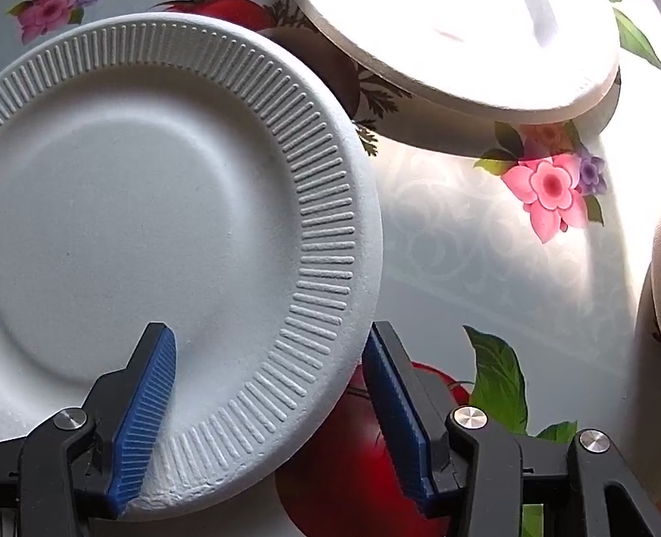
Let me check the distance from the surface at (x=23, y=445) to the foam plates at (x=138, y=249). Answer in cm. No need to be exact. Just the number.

8

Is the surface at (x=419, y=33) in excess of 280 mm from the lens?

no

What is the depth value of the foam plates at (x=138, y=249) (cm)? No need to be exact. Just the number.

13

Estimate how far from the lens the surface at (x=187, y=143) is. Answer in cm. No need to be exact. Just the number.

14

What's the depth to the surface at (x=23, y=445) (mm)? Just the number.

63

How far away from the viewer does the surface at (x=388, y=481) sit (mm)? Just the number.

128

